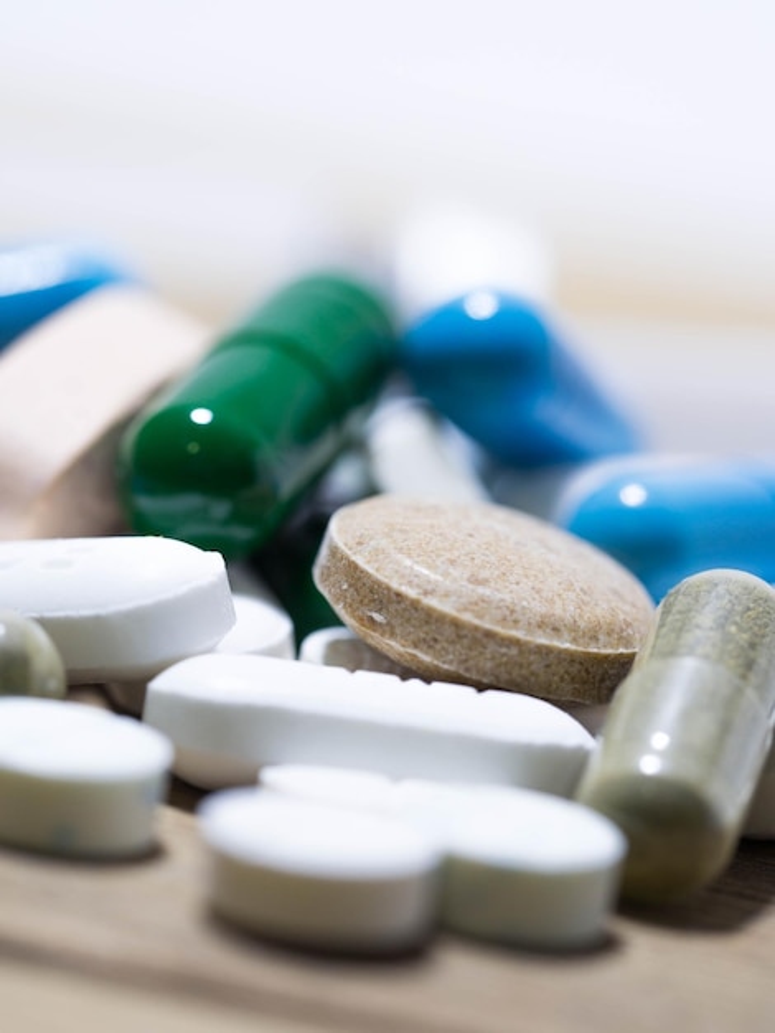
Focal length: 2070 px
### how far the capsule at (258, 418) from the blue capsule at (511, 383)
2.2 cm.

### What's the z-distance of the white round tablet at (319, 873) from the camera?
6.2 cm.

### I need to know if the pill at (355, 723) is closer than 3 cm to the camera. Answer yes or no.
No.

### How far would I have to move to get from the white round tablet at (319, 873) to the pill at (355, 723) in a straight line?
1.2 cm.

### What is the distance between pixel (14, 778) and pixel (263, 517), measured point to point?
2.9 cm.

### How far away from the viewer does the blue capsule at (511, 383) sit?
11.3 cm.

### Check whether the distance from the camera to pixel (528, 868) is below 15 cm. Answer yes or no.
Yes.

